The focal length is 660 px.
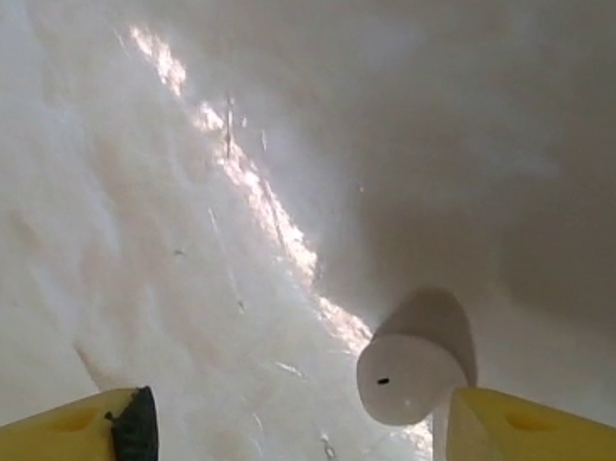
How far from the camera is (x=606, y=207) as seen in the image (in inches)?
4.12

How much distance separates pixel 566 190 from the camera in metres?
0.106

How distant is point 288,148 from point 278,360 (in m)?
0.043

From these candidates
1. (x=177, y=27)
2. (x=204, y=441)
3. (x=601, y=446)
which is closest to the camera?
(x=601, y=446)

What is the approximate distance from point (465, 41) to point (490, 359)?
55 millimetres

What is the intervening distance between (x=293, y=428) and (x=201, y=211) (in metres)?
0.047

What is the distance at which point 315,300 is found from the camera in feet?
0.418

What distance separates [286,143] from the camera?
12.1 cm

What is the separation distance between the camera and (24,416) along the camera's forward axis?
0.541 ft

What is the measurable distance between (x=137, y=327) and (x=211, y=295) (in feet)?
0.069

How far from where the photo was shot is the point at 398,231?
11.8 cm

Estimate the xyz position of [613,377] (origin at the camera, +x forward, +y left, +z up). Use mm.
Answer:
(111, -50, -24)

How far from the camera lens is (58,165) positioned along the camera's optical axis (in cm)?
14.2

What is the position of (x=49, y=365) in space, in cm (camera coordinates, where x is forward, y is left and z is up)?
(15.8, 6.1, -3.2)

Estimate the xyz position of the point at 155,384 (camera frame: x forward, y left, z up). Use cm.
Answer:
(14.7, 3.3, -3.3)

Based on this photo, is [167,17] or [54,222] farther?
[54,222]

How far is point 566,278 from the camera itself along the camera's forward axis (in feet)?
0.360

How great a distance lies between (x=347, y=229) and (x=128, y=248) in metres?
0.049

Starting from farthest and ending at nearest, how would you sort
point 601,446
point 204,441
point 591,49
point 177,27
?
point 204,441
point 177,27
point 591,49
point 601,446

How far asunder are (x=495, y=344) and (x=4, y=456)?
0.259ft

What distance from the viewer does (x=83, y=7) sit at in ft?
0.425

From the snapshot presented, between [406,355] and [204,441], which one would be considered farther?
[204,441]

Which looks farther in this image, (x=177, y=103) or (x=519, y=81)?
(x=177, y=103)
